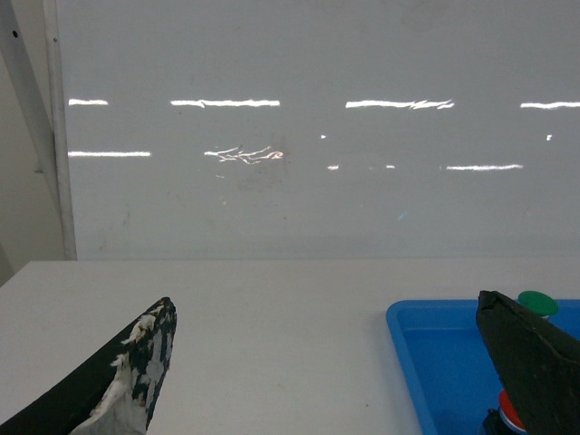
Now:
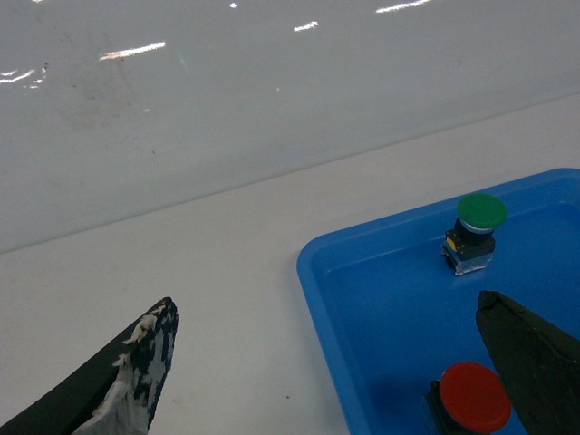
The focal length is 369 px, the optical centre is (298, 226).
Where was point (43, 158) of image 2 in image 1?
[210, 203]
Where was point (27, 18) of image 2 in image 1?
[243, 120]
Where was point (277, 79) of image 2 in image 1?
[386, 188]
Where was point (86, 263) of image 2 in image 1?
[218, 282]
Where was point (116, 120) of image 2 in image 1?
[268, 190]
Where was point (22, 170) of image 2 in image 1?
[194, 208]
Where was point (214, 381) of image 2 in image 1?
[311, 382]
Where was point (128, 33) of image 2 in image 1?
[298, 138]
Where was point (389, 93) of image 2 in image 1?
[467, 216]
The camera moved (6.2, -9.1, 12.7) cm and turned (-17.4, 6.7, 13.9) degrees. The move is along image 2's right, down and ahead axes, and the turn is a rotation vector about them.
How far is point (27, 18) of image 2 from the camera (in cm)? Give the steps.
In image 1: (243, 120)
Lens distortion: small
With the camera's turn undone = (243, 120) rotated by (17.4, -6.7, -13.9) degrees = (143, 4)
Parallax in x = 143 - 27 = 116 px
Pixels from centre = 143 - 298 = -155 px
Depth = (focal length · move right - pixels from centre · move ahead) / parallax = (369 · 6.2 - (-155) · 12.7) / 116 = (2287.8 - (-1968.5)) / 116 = 4256.3 / 116 = 36.7 cm
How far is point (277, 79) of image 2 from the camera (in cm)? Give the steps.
In image 1: (386, 188)
Lens distortion: small
With the camera's turn undone = (386, 188) rotated by (17.4, -6.7, -13.9) degrees = (321, 53)
Parallax in x = 321 - 277 = 44 px
Pixels from centre = 321 - 298 = 23 px
Depth = (focal length · move right - pixels from centre · move ahead) / parallax = (369 · 6.2 - 23 · 12.7) / 44 = (2287.8 - 292.1) / 44 = 1995.7 / 44 = 45.4 cm
